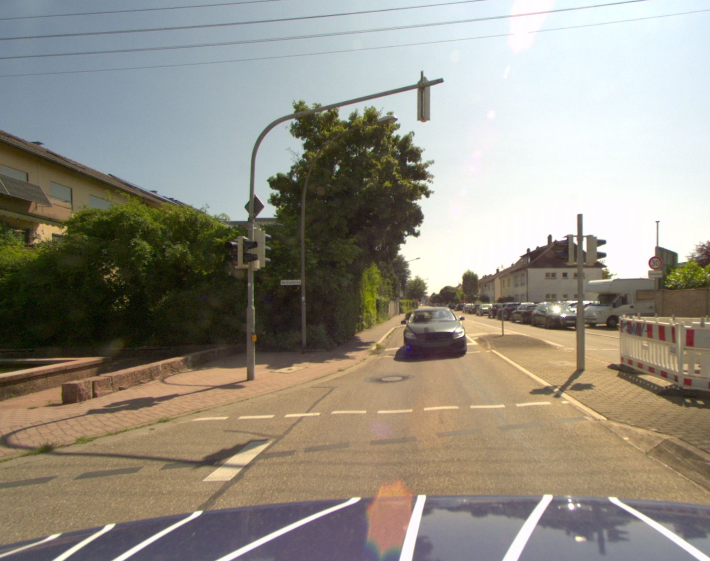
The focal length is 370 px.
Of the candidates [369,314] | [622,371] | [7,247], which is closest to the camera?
[622,371]

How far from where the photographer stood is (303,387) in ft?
27.5

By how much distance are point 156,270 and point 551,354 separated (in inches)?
529

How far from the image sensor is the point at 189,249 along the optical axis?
14778 millimetres

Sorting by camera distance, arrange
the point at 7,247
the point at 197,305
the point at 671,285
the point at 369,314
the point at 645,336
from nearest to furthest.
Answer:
the point at 645,336 < the point at 197,305 < the point at 671,285 < the point at 7,247 < the point at 369,314

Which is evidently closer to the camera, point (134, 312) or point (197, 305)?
point (197, 305)

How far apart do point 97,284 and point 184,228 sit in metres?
3.29

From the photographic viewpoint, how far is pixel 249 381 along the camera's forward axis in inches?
329

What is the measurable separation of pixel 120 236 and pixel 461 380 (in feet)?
37.0

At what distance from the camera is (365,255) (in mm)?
16468

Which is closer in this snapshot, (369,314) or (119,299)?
(119,299)

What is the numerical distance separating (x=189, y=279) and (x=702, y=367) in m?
16.1

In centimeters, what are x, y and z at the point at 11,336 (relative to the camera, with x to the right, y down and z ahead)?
(-1224, 216, 1610)

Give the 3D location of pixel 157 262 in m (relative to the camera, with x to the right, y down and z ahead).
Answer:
(-6.05, -0.52, 13.31)

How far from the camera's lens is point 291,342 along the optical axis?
12956 millimetres

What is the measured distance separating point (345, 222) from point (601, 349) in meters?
11.2

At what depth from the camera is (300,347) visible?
13.3 meters

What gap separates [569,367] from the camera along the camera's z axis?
7823 millimetres

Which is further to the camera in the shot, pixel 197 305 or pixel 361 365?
pixel 197 305

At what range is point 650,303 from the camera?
19084 mm

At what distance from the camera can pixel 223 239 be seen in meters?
13.0

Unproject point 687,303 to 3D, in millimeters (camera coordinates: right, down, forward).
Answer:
(12922, 828, 12384)

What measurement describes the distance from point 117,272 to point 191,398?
8.63 metres
